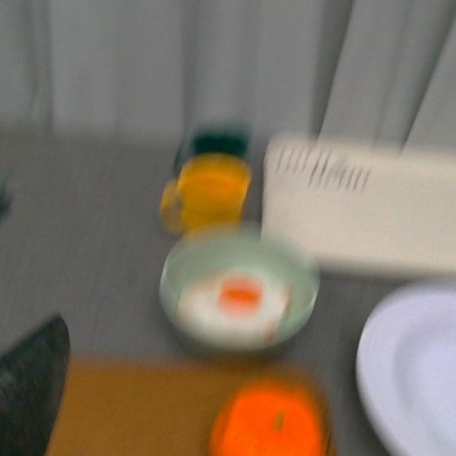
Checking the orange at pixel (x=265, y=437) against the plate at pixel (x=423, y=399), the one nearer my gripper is the orange.
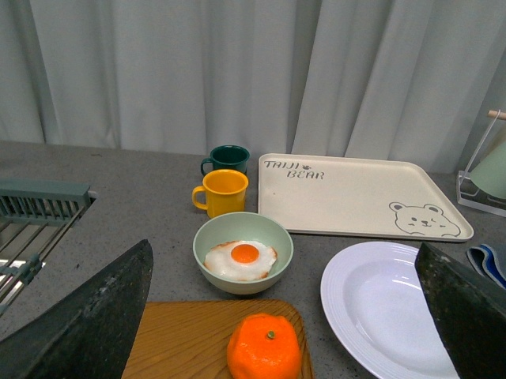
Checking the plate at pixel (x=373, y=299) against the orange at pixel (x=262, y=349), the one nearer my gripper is the orange.
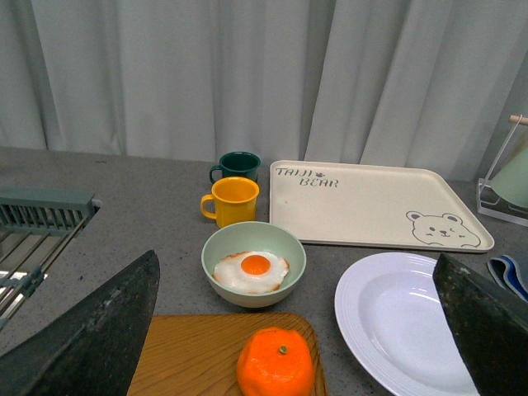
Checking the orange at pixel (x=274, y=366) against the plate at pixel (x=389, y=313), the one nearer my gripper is the orange.
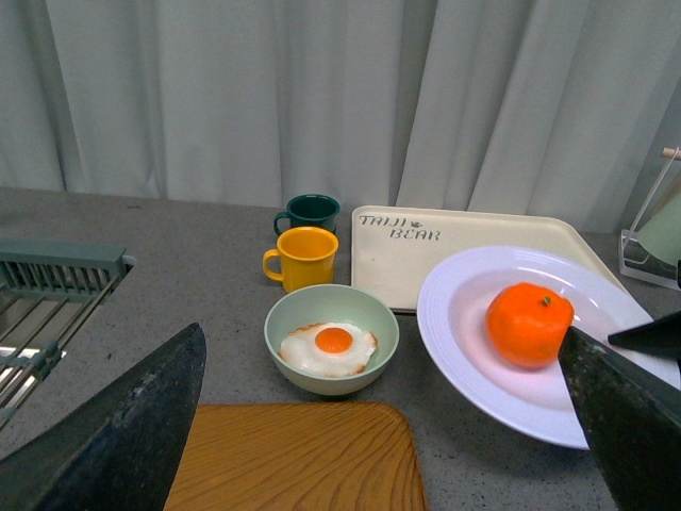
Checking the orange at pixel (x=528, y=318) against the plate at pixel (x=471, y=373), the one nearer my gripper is the plate.
